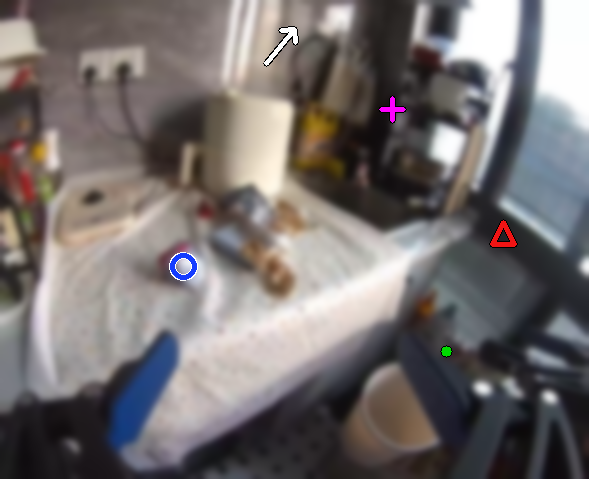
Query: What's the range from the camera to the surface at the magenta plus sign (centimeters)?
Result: The camera is 92.8 cm from the surface at the magenta plus sign.
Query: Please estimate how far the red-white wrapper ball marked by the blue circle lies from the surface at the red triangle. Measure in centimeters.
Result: It's about 103.3 cm.
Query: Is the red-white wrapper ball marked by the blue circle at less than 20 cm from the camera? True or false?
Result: false
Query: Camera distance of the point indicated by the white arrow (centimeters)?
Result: I'd say 71.3 cm.
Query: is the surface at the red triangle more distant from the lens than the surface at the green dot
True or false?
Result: false
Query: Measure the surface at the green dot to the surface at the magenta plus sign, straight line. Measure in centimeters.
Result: It's about 101.3 cm.
